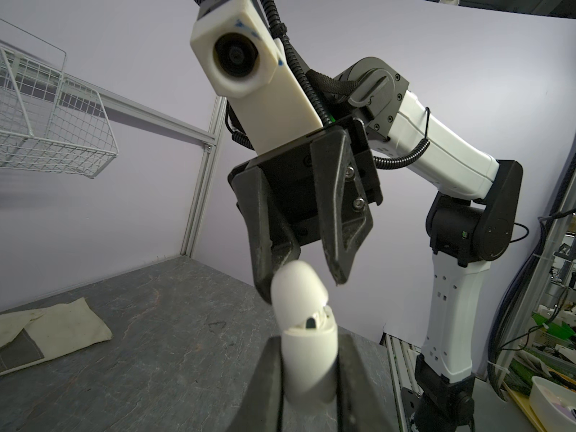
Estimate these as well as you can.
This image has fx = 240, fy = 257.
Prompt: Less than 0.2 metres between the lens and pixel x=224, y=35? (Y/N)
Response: Y

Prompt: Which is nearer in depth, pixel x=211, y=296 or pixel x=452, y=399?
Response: Pixel x=452, y=399

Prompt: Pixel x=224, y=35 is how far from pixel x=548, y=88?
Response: Approximately 0.876 metres

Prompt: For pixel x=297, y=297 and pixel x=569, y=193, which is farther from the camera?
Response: Pixel x=569, y=193

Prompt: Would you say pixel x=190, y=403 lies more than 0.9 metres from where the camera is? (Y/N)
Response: N

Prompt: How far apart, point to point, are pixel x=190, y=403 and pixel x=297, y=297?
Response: Approximately 0.410 metres

